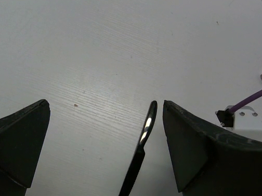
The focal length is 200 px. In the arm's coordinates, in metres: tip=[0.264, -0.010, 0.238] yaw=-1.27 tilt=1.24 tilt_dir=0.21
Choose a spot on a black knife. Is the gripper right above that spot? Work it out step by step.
Black knife: pixel (144, 137)
Going straight down, the gripper lands at: (76, 133)
Offset right in the picture ≈ 0.125 m
Offset up in the picture ≈ -0.004 m
Picture right, in the arm's axes = (cos(yaw), sin(yaw)) = (cos(-1.27), sin(-1.27)) = (0.296, -0.955)
Picture up, in the arm's axes = (-sin(yaw), cos(yaw)) = (0.955, 0.296)
Move = offset right × picture right + offset up × picture up = 0.125 × (0.296, -0.955) + (-0.004) × (0.955, 0.296) = (0.033, -0.121) m
New position = tip + move = (0.264, -0.010) + (0.033, -0.121) = (0.297, -0.131) m
Length of the move = √(0.033² + (-0.121)²) = 0.125 m
Lined up (within 0.02 m)? 0.125 ≥ 0.02, so no
